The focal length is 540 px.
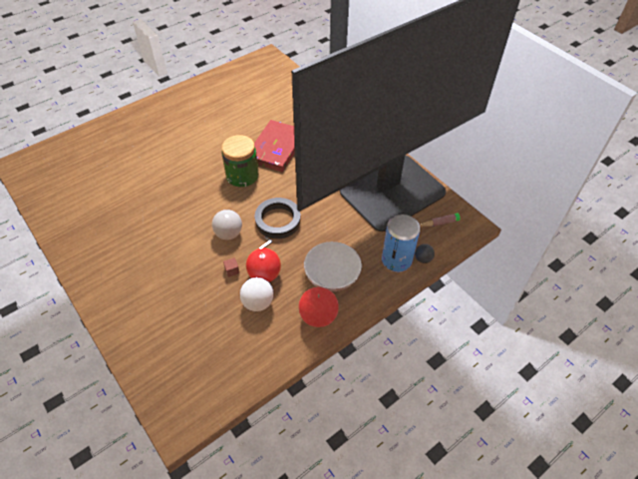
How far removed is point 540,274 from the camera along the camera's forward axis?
2.154 m

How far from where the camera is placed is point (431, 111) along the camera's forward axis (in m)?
1.174

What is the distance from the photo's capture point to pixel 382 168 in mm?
1255

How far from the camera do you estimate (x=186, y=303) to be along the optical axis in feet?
3.707

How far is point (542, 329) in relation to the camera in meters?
2.007

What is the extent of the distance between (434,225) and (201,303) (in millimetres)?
546

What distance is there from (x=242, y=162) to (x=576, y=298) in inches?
58.45

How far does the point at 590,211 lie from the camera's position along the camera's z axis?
235.8cm

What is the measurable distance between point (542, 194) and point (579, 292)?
0.757m

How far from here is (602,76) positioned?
4.047 ft

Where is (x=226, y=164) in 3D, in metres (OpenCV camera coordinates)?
(-0.216, -0.176, 1.274)

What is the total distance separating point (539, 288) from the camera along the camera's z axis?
2115 mm

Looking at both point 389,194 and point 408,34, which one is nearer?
point 408,34

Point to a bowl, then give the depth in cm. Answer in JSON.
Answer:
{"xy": [332, 265], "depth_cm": 118.5}

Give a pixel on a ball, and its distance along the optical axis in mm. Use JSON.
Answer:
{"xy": [226, 225], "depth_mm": 1182}

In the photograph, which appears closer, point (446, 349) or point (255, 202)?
point (255, 202)

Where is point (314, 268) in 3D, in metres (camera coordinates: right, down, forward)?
(-0.010, 0.063, 1.172)

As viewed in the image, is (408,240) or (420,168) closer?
(408,240)

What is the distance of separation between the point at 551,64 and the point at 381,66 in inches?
22.51
